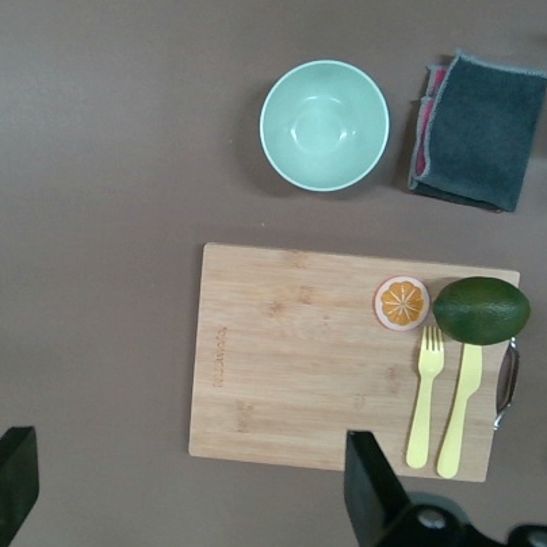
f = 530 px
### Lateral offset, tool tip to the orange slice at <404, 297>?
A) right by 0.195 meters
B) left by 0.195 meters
A

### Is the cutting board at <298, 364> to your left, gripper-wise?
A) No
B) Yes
A

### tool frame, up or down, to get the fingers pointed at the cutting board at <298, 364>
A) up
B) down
B

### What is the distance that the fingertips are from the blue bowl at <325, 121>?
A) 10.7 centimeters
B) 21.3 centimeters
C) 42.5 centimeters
C

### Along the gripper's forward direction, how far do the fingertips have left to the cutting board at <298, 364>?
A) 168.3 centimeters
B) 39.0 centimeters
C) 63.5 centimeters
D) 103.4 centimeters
B

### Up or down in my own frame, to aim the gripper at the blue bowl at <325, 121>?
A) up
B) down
A

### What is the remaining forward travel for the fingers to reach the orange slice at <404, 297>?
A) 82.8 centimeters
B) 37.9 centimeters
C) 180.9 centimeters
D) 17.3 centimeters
B

